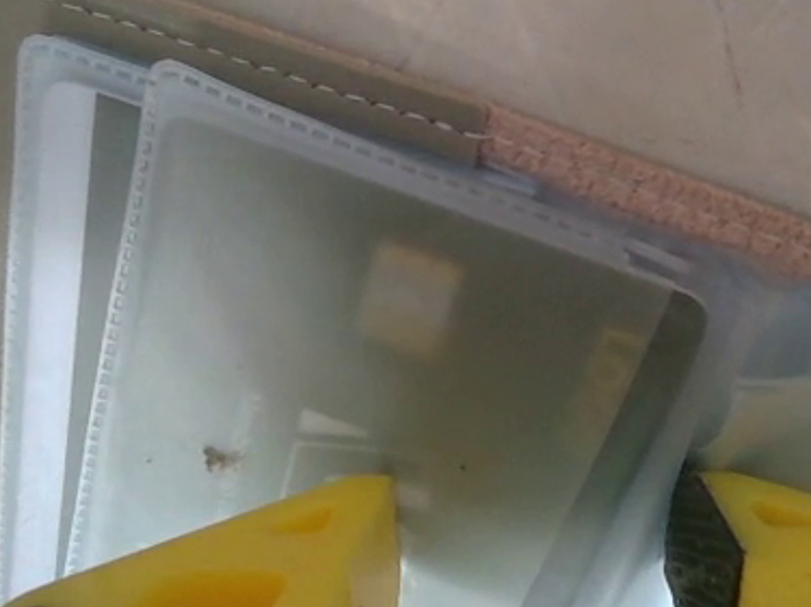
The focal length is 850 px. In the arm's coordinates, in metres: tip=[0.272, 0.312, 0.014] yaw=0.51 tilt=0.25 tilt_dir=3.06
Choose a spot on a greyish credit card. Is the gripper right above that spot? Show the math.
Greyish credit card: pixel (498, 366)
Going straight down, the gripper lands at: (544, 515)
Offset right in the picture ≈ -0.004 m
Offset up in the picture ≈ 0.020 m
Picture right, in the arm's axes = (cos(yaw), sin(yaw)) = (cos(0.51), sin(0.51)) = (0.873, 0.488)
Picture up, in the arm's axes = (-sin(yaw), cos(yaw)) = (-0.488, 0.873)
Move = offset right × picture right + offset up × picture up = -0.004 × (0.873, 0.488) + 0.020 × (-0.488, 0.873) = (-0.013, 0.016) m
Target = tip + move = (0.272, 0.312) + (-0.013, 0.016) = (0.259, 0.328) m
Length of the move = √((-0.013)² + 0.016²) = 0.021 m
Lined up (within 0.02 m)? 0.021 ≥ 0.02, so no
